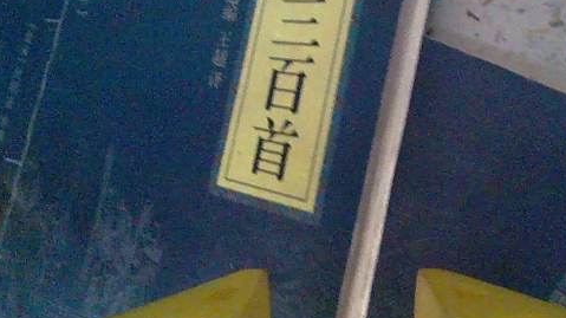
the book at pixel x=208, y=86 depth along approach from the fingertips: 4.9 centimeters
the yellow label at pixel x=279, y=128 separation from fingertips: 4.3 centimeters
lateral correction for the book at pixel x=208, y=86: left
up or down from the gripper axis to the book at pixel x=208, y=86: up
